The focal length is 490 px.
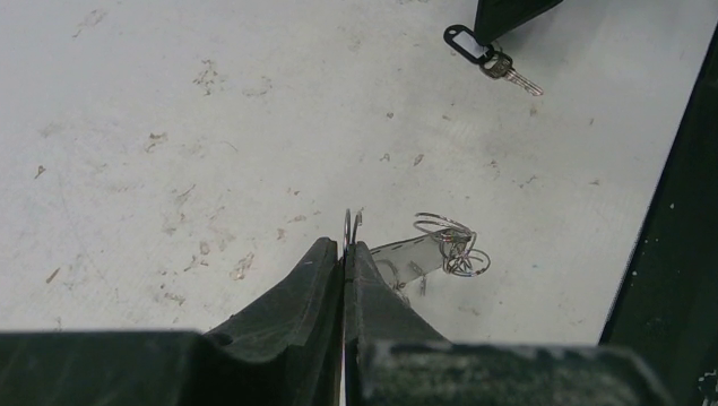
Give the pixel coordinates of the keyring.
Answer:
[459,239]

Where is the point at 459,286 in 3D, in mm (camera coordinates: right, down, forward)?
(66, 55, 322)

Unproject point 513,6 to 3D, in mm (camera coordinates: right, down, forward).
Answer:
(111, -141, 347)

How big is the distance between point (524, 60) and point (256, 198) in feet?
0.777

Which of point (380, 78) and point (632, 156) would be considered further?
point (380, 78)

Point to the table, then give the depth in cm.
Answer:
(110, 86), 41.5 cm

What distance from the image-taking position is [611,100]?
0.367 metres

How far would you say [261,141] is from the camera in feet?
1.245

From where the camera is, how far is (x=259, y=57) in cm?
41.3

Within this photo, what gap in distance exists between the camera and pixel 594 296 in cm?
31.2

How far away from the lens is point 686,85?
1.200 feet

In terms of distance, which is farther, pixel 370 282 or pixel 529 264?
pixel 529 264

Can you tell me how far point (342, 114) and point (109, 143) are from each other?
0.190 metres

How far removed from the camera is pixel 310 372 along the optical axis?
0.077 meters

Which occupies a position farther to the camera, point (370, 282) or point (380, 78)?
point (380, 78)

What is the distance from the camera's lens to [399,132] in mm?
371

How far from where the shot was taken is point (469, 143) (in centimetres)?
36.3

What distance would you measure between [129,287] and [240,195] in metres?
0.100

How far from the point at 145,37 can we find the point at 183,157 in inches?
5.39
